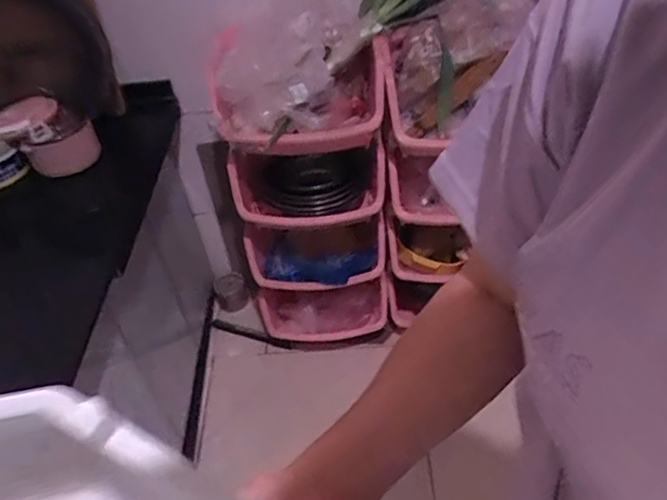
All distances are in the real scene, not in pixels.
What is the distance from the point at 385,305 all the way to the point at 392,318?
0.071 metres

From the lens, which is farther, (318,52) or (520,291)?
(318,52)

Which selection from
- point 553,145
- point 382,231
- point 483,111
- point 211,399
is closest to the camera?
point 553,145

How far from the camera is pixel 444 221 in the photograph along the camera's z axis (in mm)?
1361

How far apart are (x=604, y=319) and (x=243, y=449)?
1.459 metres

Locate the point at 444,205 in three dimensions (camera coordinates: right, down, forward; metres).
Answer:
(0.274, -0.110, 1.338)

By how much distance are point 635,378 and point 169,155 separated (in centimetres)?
123.7

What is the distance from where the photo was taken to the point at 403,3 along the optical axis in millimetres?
1104

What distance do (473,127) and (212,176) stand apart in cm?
103.7

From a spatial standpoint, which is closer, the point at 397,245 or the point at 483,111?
the point at 483,111

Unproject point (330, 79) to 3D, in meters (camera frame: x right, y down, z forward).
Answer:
(-0.007, -0.354, 1.117)

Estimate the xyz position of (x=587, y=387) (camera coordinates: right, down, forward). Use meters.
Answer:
(0.121, 0.066, 0.258)

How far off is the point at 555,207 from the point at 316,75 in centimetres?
91.7

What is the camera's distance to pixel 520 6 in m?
1.126

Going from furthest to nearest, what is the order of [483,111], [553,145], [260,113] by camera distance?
[260,113] → [483,111] → [553,145]

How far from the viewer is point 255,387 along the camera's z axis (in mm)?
1610

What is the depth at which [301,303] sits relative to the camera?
5.125 ft

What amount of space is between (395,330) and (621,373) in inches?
56.54

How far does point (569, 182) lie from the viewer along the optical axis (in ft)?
0.833

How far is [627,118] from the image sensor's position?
22.3cm

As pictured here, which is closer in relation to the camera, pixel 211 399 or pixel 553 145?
pixel 553 145

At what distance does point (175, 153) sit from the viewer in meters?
1.345

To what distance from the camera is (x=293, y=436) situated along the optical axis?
5.422 feet
